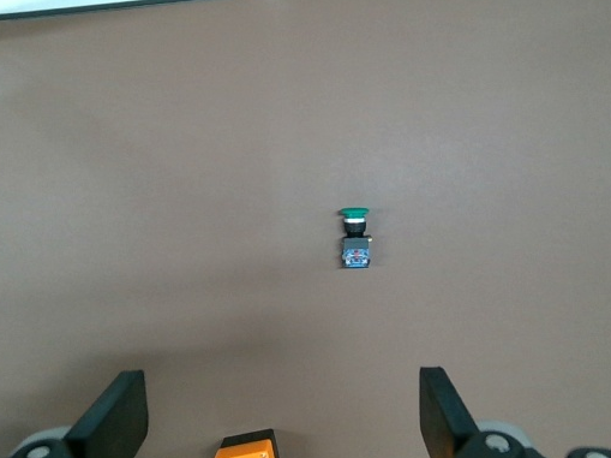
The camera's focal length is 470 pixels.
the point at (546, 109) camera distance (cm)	61
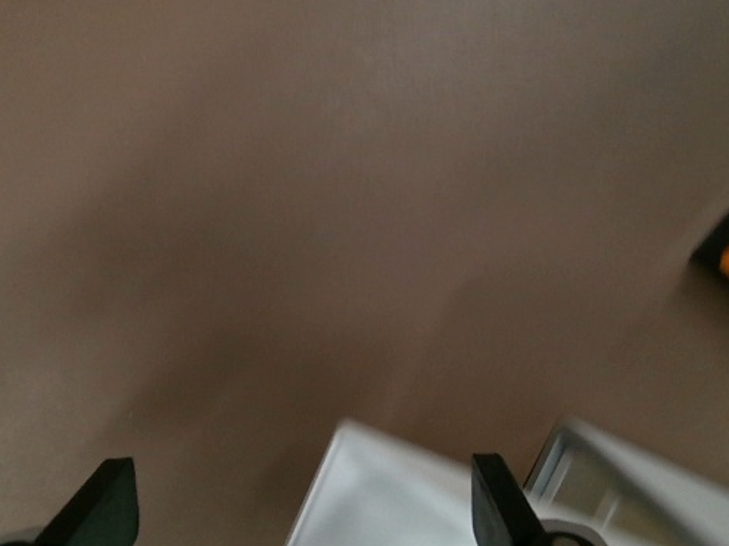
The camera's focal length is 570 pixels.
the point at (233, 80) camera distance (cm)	37
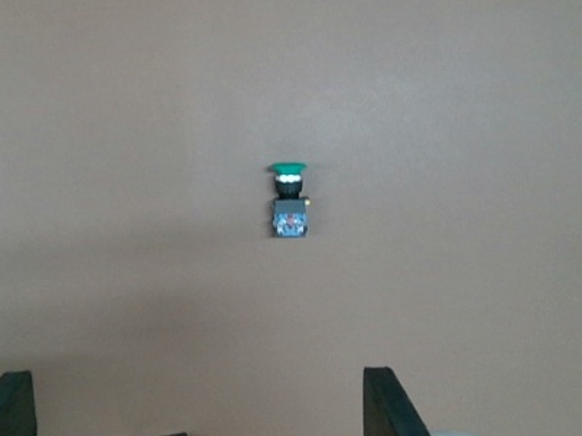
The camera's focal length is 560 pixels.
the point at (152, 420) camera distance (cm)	63
